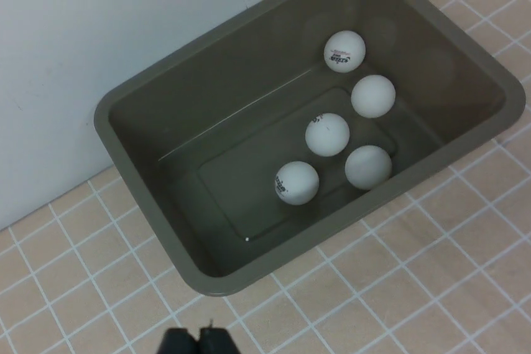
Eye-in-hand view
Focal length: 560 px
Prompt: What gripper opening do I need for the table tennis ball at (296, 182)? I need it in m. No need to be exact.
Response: 0.04 m.

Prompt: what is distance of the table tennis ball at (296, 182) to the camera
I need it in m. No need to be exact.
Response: 0.51 m.

